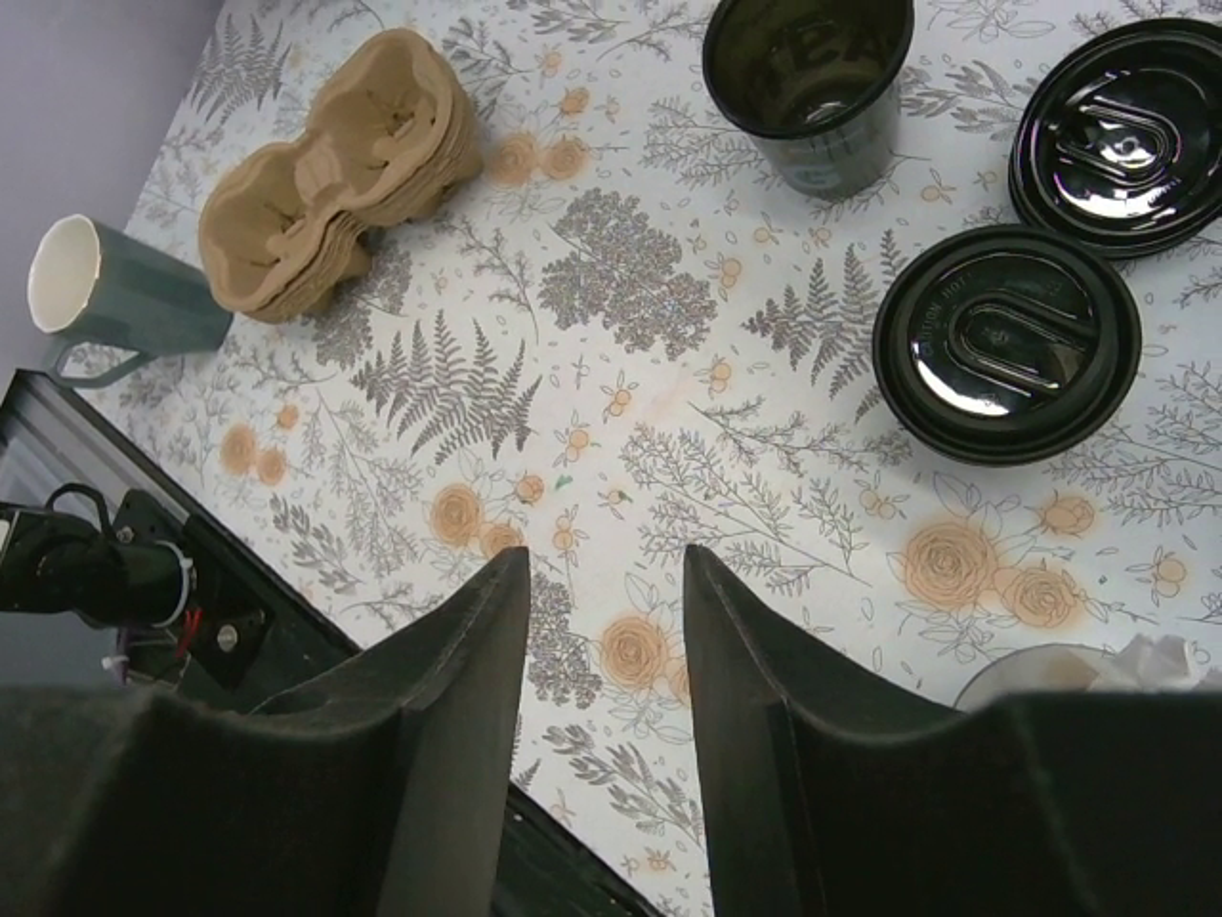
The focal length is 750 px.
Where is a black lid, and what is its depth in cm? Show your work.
Location: (1007, 333)
Edge pixels: (894, 284), (1114, 408)
Span in pixels = sqrt((1114 - 894)^2 + (408 - 284)^2) = 253 px
Real span: about 8.8 cm
Depth = focal length * real span / span in pixels = 750 * 8.8 / 253 = 26.1 cm
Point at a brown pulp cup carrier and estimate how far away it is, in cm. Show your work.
Location: (277, 220)
Edge pixels: (218, 299), (454, 76)
Span in pixels = sqrt((454 - 218)^2 + (299 - 76)^2) = 325 px
Real span: about 21.6 cm
Depth = focal length * real span / span in pixels = 750 * 21.6 / 325 = 49.8 cm
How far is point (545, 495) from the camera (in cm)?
45.8
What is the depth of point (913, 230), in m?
0.385
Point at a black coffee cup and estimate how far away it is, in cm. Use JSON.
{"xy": [799, 71], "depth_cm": 38.9}
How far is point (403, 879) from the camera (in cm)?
6.7
